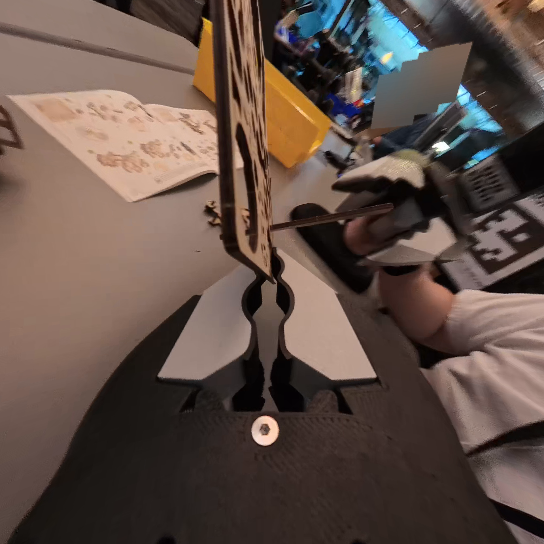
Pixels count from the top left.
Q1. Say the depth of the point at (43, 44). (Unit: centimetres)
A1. 27.9 centimetres

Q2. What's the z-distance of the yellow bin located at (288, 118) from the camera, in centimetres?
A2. 45.1 centimetres

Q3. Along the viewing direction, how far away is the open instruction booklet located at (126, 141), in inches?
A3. 9.9 inches

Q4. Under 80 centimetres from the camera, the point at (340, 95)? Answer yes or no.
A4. No

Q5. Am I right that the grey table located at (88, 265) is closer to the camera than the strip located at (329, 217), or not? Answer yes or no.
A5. No

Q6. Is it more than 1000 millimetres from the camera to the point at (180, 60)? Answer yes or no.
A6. No

